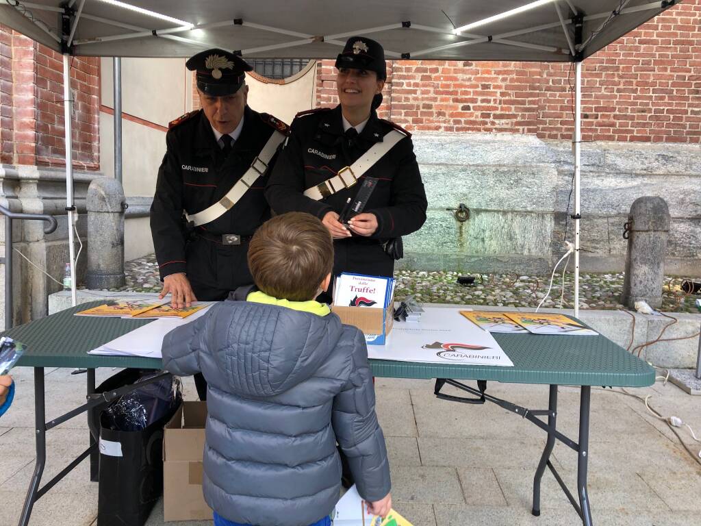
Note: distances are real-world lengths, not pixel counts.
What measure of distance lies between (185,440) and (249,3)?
2.20 m

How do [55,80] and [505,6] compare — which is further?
[55,80]

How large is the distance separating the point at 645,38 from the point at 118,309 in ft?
24.0

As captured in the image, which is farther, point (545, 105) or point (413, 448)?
point (545, 105)

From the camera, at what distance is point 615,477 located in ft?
9.23

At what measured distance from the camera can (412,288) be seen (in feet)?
19.9

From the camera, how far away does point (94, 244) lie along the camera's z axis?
5.33 metres

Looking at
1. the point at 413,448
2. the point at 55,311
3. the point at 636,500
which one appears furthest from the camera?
the point at 55,311

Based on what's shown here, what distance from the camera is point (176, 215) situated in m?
2.56

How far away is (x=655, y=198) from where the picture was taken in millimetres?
4996

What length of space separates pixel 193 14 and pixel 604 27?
2230mm

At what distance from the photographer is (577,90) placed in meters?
3.44

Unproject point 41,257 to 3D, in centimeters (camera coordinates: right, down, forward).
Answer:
(-267, -5, 488)

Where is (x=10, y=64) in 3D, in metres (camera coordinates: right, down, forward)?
(-2.91, -1.70, 4.84)

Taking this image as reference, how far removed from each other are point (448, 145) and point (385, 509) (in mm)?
5702

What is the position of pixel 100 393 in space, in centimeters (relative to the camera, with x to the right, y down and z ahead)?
(-96, 50, 218)

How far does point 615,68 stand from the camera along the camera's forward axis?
7.18 meters

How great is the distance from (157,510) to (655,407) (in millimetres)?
3193

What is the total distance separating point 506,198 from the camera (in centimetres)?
664

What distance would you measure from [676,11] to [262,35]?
618cm

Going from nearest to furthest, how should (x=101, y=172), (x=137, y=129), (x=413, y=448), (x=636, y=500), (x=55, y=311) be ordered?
(x=636, y=500) < (x=413, y=448) < (x=55, y=311) < (x=101, y=172) < (x=137, y=129)

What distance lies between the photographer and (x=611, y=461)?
298 centimetres

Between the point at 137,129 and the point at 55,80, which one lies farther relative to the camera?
the point at 137,129
